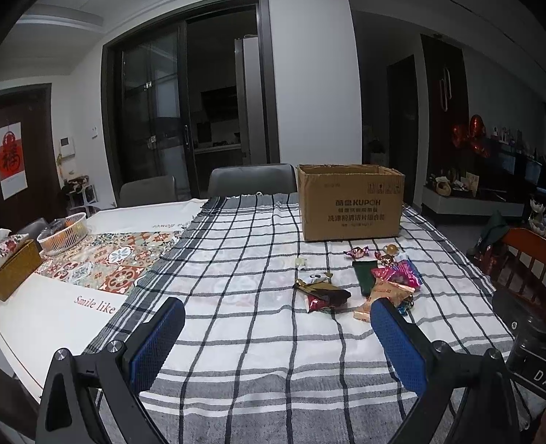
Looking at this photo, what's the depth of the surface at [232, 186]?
That's 36.7 in.
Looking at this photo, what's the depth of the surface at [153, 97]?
That's 59.7 in.
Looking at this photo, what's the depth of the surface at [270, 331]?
That's 11.1 in.
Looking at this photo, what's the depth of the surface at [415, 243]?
That's 18.0 in.
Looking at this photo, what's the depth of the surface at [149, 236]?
That's 24.0 in.
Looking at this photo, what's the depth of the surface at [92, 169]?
That's 65.5 in.
